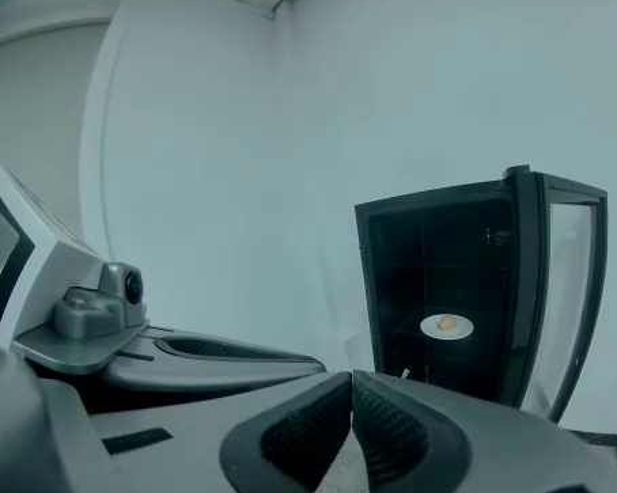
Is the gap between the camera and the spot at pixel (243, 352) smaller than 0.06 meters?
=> no
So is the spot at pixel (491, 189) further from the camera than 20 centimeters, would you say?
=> yes
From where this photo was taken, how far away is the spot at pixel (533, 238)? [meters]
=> 0.196
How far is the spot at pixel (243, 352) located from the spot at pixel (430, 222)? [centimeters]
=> 69.4
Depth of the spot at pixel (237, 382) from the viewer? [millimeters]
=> 86
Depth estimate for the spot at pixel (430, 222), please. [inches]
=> 24.5
